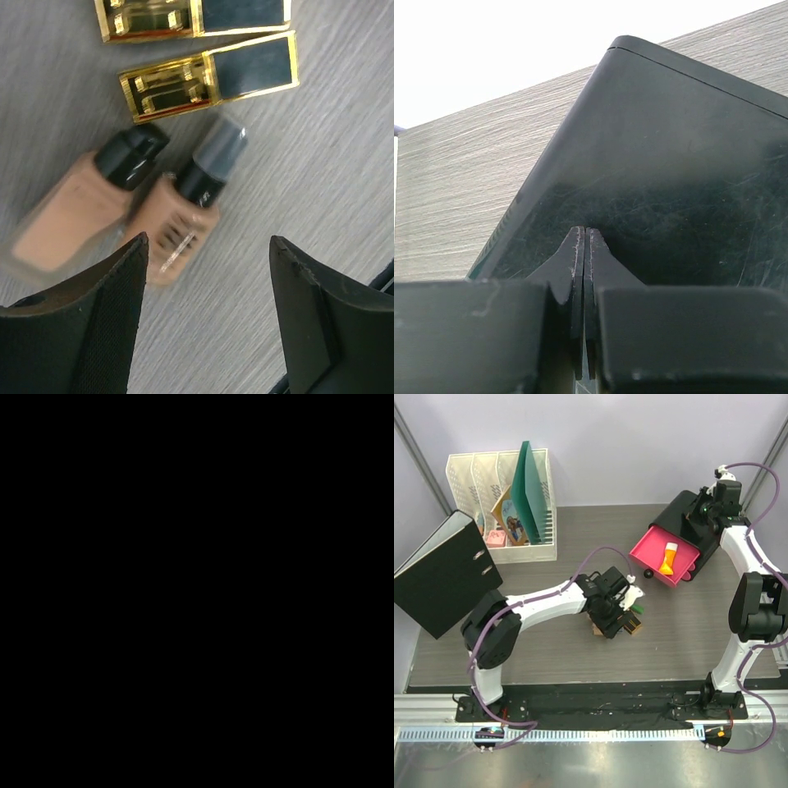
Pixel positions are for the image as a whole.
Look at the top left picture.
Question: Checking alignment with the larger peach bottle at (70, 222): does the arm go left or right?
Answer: left

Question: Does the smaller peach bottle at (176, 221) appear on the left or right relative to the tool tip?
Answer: left

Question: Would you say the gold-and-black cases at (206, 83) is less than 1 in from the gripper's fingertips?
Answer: No

